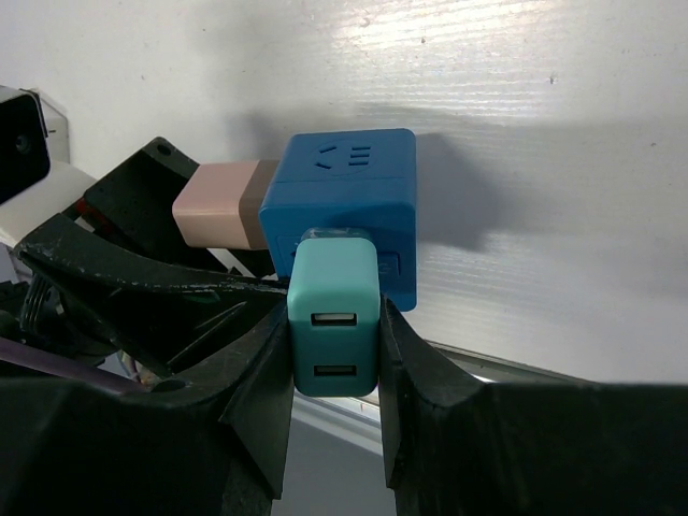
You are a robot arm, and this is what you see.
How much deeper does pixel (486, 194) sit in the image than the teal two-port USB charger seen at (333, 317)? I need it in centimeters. 7.9 cm.
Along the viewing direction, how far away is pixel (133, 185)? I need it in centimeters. 21.3 cm.
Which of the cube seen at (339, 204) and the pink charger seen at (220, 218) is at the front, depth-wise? The cube.
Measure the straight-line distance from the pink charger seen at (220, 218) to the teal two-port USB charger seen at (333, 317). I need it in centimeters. 8.7 cm.
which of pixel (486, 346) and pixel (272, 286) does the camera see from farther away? Pixel (486, 346).
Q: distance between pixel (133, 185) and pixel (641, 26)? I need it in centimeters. 22.8 cm.
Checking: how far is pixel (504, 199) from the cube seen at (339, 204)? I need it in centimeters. 8.7 cm.
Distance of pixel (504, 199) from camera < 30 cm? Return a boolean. True
